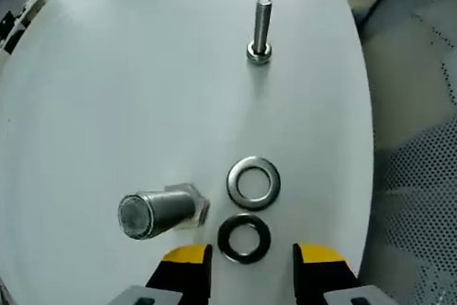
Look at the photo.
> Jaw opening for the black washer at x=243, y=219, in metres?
Roughly 0.036m.
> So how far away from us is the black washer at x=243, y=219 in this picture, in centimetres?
The camera is 12.8cm from the black washer at x=243, y=219.
